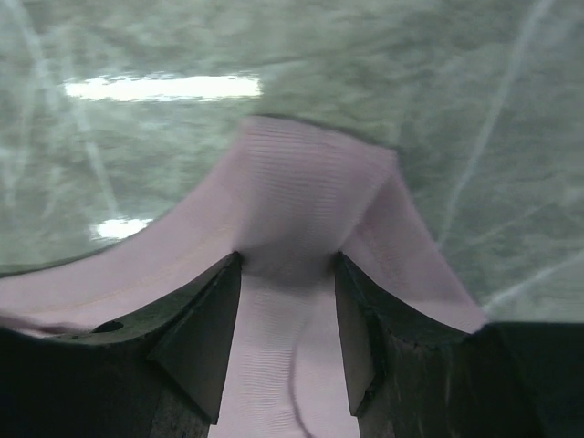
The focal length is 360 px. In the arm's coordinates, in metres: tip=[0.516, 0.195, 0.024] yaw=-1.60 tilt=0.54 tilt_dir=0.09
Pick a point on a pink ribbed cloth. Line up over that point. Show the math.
Pink ribbed cloth: pixel (298, 193)
Where the gripper would land: (287, 257)
Gap right in the image ≈ 0.005 m
Gap up in the image ≈ 0.028 m
Image right, in the arm's axes = (cos(yaw), sin(yaw)) = (cos(-1.60), sin(-1.60)) = (-0.029, -1.000)
Image up, in the arm's axes = (-sin(yaw), cos(yaw)) = (1.000, -0.029)
Move = gap right × image right + gap up × image up = 0.005 × (-0.029, -1.000) + 0.028 × (1.000, -0.029) = (0.028, -0.006) m
New position = tip + move = (0.516, 0.195) + (0.028, -0.006) = (0.544, 0.189) m
Distance to move = √(0.028² + (-0.006)²) = 0.029 m
Already lined up (within 0.02 m)? 0.029 ≥ 0.02, so no
